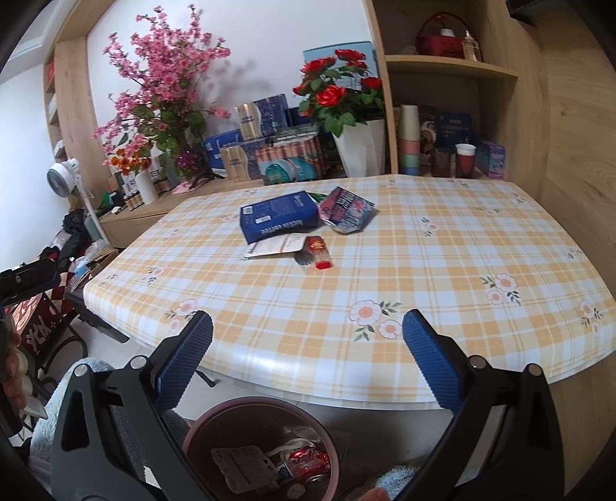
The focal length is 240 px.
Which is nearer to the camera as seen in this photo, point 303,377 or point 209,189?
point 303,377

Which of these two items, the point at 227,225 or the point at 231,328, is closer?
the point at 231,328

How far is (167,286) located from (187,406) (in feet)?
1.81

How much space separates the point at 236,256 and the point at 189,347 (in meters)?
0.36

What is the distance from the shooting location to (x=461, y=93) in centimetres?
64.5

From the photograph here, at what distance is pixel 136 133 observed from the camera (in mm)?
874

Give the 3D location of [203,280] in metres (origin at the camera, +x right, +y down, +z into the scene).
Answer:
(-0.185, 0.058, 0.384)

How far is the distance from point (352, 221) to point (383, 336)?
23.3 cm

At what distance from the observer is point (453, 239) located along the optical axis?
1.160 ft

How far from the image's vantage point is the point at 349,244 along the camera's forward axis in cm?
39.6

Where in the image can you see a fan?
[63, 177]

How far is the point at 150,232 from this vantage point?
25.24 inches

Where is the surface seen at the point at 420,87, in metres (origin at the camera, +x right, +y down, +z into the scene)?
(0.438, -0.624, 0.699)

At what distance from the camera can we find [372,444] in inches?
17.83

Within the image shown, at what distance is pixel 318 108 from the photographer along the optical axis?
59.5 cm

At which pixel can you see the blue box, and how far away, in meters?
(277, 217), 0.439 meters

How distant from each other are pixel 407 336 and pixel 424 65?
713mm

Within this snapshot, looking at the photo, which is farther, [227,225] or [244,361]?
[227,225]

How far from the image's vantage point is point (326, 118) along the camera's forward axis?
1.865ft
